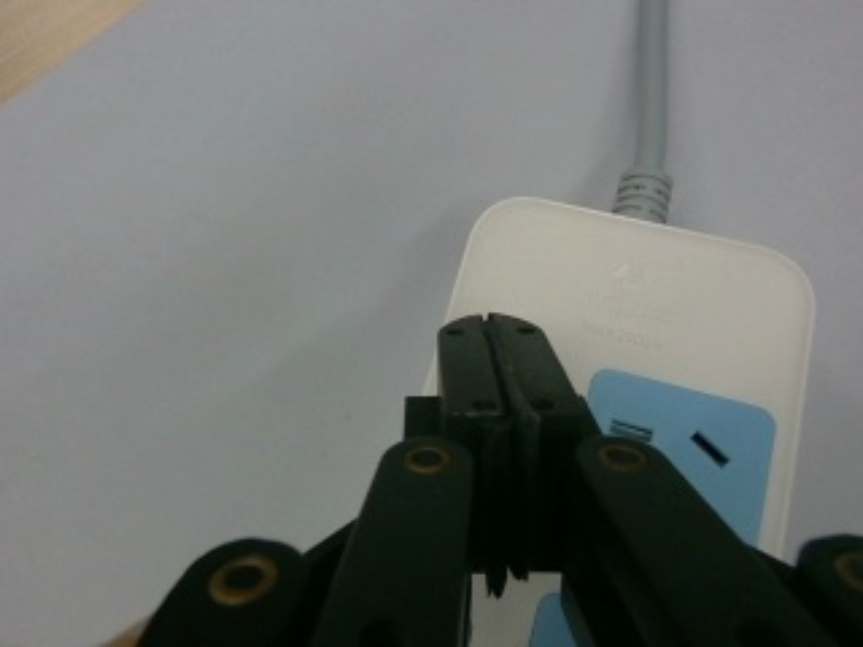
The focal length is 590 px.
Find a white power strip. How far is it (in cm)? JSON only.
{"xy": [664, 303], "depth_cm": 11.6}
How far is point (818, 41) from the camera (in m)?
0.165
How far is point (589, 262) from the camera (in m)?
0.120
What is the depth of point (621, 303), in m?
0.117
